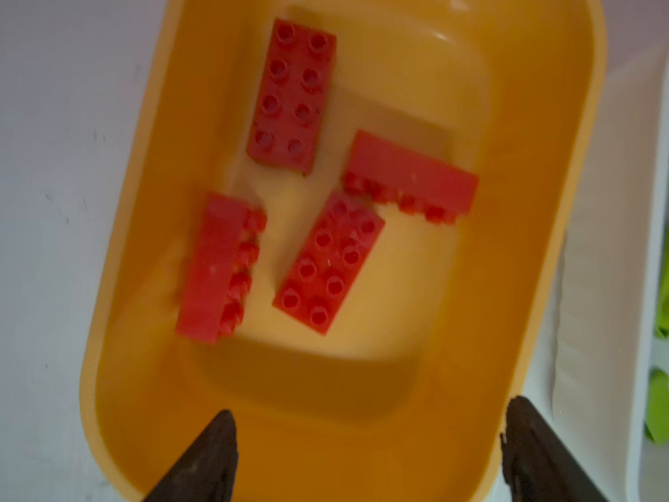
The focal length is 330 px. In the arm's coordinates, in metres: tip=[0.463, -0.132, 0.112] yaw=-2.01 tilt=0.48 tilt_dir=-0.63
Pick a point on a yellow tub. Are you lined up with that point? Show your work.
Yellow tub: at (549, 208)
Spot straight below the gripper: (322, 337)
Gap right in the image ≈ 0.090 m
Gap up in the image ≈ 0.063 m
Image right, in the arm's axes = (cos(yaw), sin(yaw)) = (cos(-2.01), sin(-2.01)) = (-0.425, -0.905)
Image up, in the arm's axes = (-sin(yaw), cos(yaw)) = (0.905, -0.425)
Move = gap right * image right + gap up * image up = 0.090 * (-0.425, -0.905) + 0.063 * (0.905, -0.425) = (0.019, -0.108) m
Goal = tip + move = (0.463, -0.132) + (0.019, -0.108) = (0.482, -0.240) m
Distance to move = sqrt(0.019^2 + (-0.108)^2) = 0.110 m
Lined up (within 0.02 m)? 0.110 >= 0.02, so no
